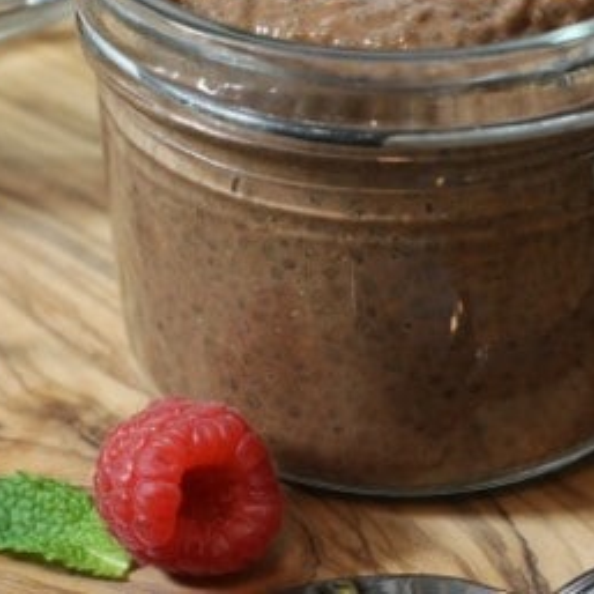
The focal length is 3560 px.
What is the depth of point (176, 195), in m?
0.445
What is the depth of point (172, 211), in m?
0.447
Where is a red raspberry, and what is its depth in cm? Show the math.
Position in the image: (188, 488)
Edges: (107, 435), (271, 539)
Size in pixels = sqrt((271 - 107)^2 + (539 - 435)^2) = 194 px
True size ≈ 2.4 cm
Depth = focal length * true size / size in pixels = 3560 * 2.4 / 194 = 44.0 cm
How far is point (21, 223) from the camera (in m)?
0.513
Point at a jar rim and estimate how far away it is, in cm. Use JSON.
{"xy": [451, 58], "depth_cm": 42.2}
